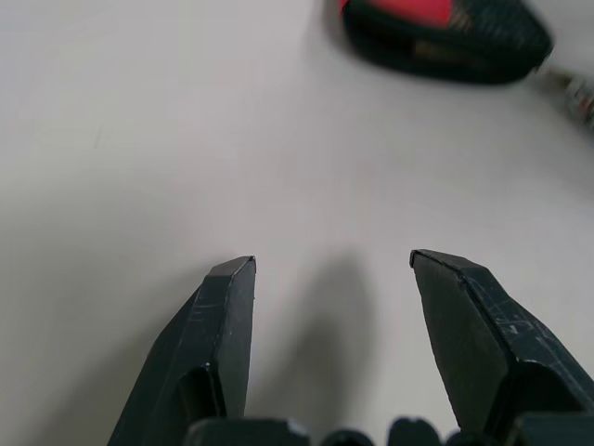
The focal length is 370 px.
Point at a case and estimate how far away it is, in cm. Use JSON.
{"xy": [446, 32], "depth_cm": 18.5}
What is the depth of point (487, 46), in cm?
19.0
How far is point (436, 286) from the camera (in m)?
0.089
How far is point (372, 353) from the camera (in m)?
0.117
